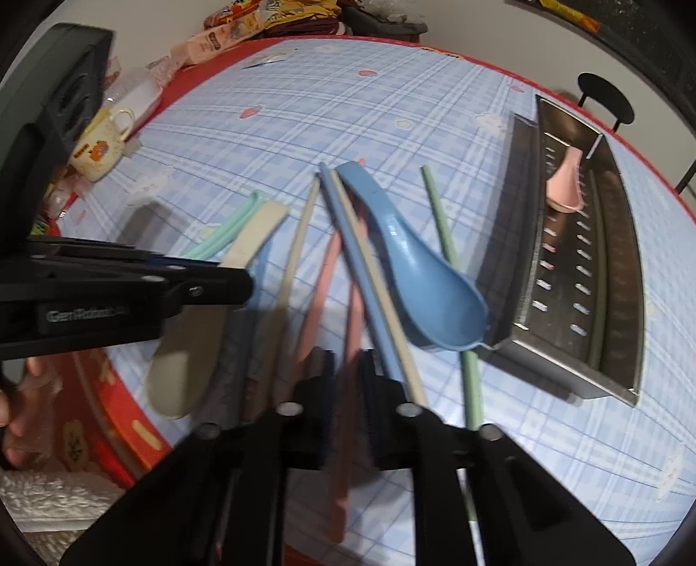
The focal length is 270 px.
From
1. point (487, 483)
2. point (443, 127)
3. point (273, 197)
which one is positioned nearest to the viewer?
point (487, 483)

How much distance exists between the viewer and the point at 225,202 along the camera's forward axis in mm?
187

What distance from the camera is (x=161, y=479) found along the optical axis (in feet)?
0.136

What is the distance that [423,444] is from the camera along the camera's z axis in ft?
0.202

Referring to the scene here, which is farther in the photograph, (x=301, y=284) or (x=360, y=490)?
(x=301, y=284)

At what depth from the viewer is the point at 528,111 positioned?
233mm

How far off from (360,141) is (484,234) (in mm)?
126

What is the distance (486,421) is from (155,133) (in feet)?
1.596

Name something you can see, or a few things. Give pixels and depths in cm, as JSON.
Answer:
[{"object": "pink chopstick", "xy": [349, 392], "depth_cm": 12.4}]

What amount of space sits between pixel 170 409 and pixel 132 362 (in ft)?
0.209

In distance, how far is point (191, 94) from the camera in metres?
0.327

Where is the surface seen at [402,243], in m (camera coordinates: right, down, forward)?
(0.029, -0.021, 0.143)

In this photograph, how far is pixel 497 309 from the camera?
0.136 metres

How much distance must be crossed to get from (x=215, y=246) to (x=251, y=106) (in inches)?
8.21

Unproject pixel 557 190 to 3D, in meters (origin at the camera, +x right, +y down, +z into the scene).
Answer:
(0.165, -0.074, 0.156)

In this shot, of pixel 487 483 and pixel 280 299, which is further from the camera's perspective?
pixel 280 299

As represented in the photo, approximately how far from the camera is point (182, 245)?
17.3cm

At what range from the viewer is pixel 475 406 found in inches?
4.41
